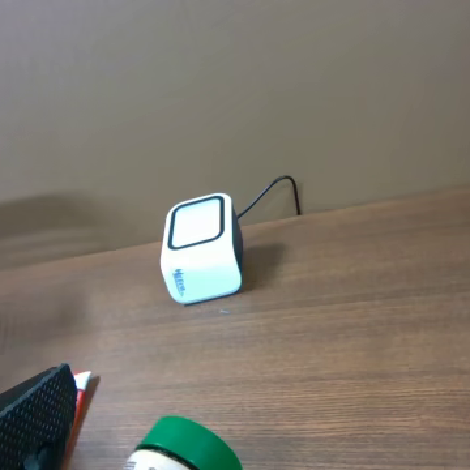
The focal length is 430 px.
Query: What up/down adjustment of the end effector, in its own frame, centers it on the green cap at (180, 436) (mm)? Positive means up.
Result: -136
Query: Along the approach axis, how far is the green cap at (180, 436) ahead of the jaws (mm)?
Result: 100
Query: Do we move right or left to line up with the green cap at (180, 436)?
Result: left
